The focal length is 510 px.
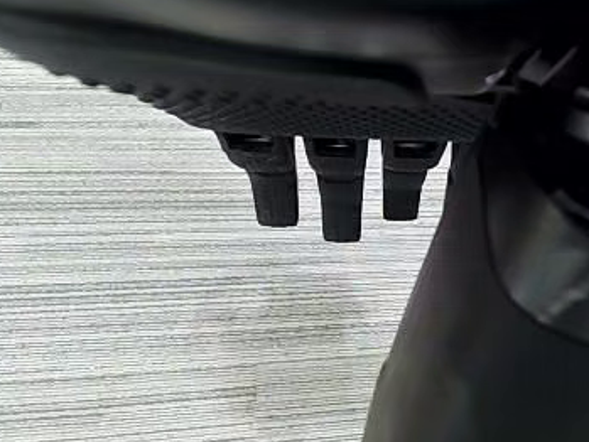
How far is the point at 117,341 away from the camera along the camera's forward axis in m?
0.619

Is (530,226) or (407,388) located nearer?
(530,226)

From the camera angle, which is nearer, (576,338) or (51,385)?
(576,338)

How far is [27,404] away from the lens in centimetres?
60.1

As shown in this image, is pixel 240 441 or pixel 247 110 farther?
pixel 240 441

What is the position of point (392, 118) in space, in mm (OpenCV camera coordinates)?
(14, -15, 74)

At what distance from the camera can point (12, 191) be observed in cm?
69.7

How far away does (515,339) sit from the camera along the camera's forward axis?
59 millimetres

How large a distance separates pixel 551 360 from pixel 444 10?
0.137 feet

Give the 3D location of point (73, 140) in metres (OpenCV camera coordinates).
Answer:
(-0.268, -0.100, 0.720)

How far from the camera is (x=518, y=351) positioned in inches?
2.32

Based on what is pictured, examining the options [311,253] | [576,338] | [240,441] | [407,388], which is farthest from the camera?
[311,253]

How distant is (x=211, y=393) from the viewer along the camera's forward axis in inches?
23.20

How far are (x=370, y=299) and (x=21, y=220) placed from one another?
16.49 inches

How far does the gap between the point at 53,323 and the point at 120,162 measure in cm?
20.5

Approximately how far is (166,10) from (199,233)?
61.6 centimetres

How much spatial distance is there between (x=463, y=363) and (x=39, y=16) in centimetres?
6.3

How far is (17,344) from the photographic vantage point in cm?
62.5

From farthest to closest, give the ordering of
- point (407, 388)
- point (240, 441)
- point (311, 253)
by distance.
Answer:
point (311, 253), point (240, 441), point (407, 388)

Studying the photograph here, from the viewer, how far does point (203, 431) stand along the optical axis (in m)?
0.575

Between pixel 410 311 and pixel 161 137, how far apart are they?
67.4 centimetres

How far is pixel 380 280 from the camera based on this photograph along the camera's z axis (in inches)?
24.50

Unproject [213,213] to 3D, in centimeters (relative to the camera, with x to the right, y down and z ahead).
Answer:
(-9.6, -0.9, 67.1)
